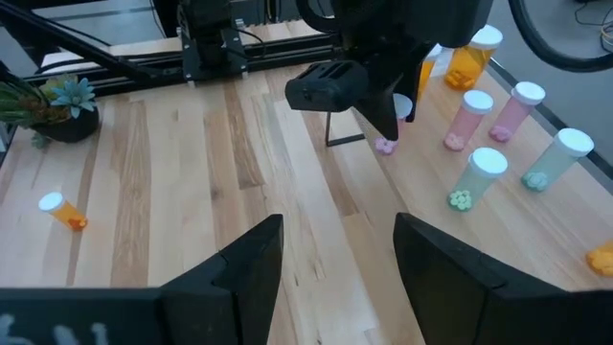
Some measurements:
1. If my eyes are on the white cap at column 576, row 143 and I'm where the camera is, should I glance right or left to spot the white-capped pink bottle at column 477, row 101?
left
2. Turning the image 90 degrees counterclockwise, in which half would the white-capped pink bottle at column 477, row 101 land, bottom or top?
top
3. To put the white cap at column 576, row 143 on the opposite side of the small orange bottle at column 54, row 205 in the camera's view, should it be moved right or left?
left
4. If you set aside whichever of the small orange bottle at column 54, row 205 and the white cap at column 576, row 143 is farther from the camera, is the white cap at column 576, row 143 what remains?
yes
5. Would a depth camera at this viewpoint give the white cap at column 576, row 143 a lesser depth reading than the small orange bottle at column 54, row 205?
yes
